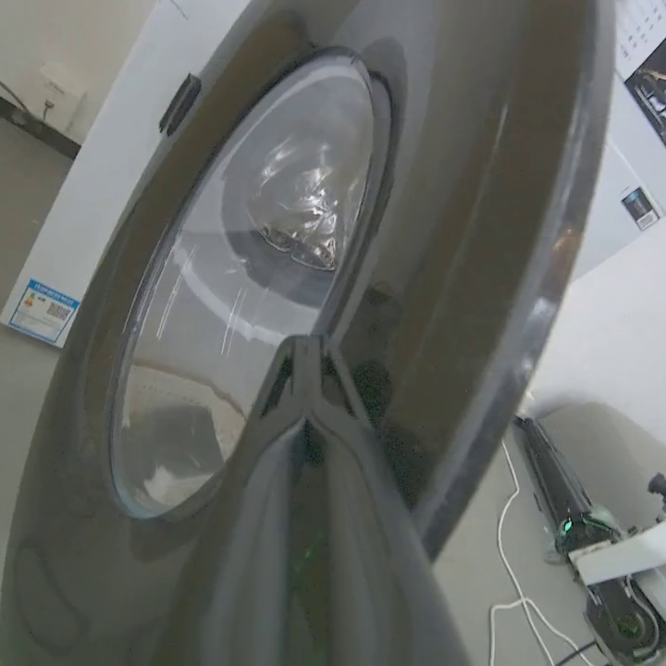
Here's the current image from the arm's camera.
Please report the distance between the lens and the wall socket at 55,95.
approx. 92.6 cm
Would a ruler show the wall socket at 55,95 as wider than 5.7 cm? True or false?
true
